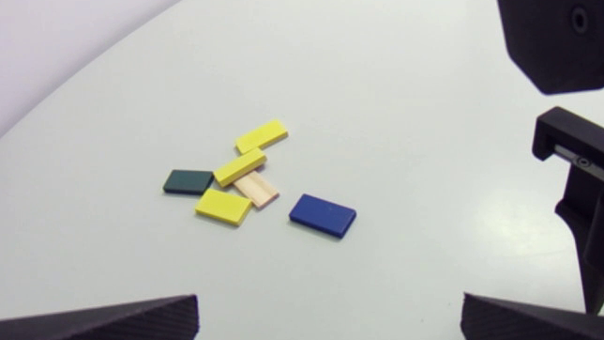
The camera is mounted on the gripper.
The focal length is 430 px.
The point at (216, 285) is 0 cm above the table.
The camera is 23 cm above the table.
